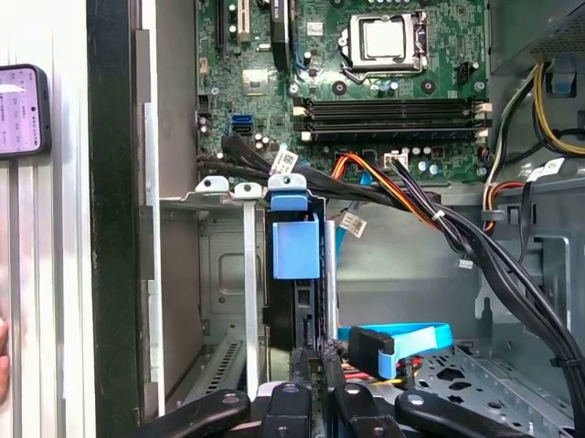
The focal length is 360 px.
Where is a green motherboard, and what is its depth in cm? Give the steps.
Location: (240, 81)
Opposite edges: (197, 91), (486, 91)
Span in pixels = 486 - 197 = 289 px
Physical span ~ 24.4 cm
Depth = focal length * physical span / span in pixels = 360 * 24.4 / 289 = 30.4 cm
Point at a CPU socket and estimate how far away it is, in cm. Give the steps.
Location: (380, 45)
Opposite edges: (340, 49), (427, 44)
Span in pixels = sqrt((427 - 340)**2 + (49 - 44)**2) = 87 px
Physical span ~ 7.3 cm
Depth = focal length * physical span / span in pixels = 360 * 7.3 / 87 = 30.2 cm
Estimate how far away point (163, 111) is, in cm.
22.3
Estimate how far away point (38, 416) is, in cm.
32.7
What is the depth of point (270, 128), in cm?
30.4
